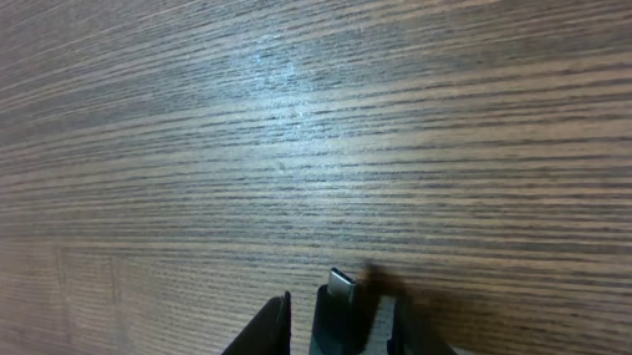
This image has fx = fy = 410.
the spot at (591,123) depth	8 cm
the spot at (366,126) depth estimate	10 cm
camera depth of the spot at (276,258)	12 cm
